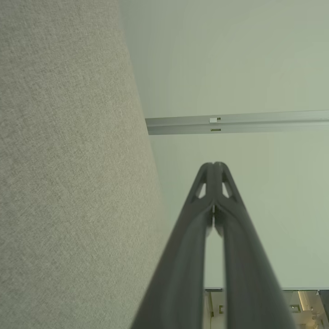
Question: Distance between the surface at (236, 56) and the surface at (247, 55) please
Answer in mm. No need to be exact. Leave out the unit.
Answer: 28

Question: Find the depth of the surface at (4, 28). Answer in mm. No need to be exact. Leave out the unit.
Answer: 156

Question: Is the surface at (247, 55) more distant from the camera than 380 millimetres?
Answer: Yep.

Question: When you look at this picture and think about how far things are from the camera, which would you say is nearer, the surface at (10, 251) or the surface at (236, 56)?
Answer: surface at (10, 251)

